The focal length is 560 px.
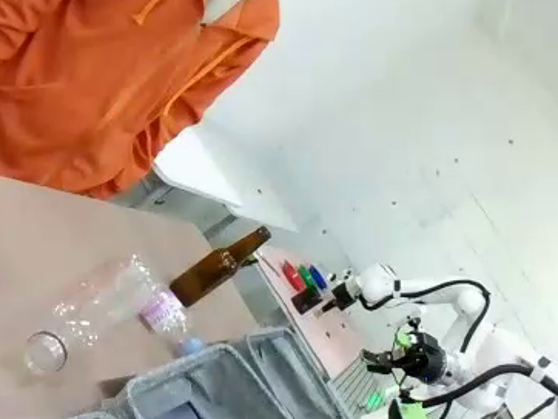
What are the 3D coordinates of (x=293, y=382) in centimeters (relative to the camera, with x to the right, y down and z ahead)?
(3.2, 33.5, 105.0)

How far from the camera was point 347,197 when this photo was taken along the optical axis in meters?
3.32

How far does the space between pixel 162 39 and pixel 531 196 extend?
106.64 inches

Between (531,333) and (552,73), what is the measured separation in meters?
1.49

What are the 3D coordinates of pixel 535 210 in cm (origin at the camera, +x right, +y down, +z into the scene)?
(149.3, -3.0, 302.9)

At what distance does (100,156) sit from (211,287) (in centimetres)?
32.1

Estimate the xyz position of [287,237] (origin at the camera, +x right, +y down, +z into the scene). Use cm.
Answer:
(4.6, 14.9, 295.8)

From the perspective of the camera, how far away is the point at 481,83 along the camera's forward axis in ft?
10.47

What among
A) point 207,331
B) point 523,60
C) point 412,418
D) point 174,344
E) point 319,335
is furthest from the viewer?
point 523,60

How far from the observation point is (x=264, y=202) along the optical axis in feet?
8.94

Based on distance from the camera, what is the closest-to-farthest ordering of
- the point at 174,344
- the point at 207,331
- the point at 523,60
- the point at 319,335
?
1. the point at 174,344
2. the point at 207,331
3. the point at 319,335
4. the point at 523,60

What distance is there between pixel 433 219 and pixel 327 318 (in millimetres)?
1156

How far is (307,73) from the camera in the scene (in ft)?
9.98

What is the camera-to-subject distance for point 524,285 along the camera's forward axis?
2.99m

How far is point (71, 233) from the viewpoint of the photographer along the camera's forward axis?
0.75m

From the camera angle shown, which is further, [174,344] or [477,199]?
[477,199]

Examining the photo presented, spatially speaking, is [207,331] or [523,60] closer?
[207,331]

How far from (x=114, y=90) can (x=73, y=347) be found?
555mm

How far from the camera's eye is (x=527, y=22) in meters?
2.81

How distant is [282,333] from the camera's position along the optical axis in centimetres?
106.9

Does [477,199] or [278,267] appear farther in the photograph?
[477,199]

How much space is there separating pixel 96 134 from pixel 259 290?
1.31 m

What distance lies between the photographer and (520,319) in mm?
2978
